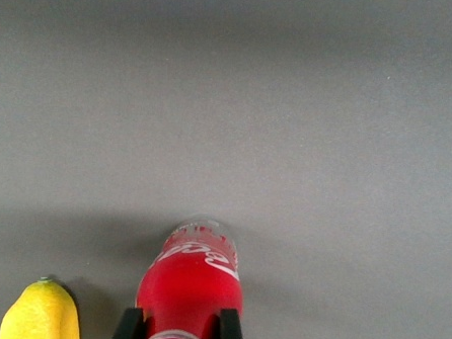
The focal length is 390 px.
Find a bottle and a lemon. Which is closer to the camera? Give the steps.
Bottle: at (190, 282), depth ≈ 15.6 cm
Lemon: at (39, 330), depth ≈ 24.5 cm
Depths: 15.6 < 24.5
Closer to the camera: bottle
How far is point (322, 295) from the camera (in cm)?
28.6
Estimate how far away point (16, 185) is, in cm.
28.1
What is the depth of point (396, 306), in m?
0.286
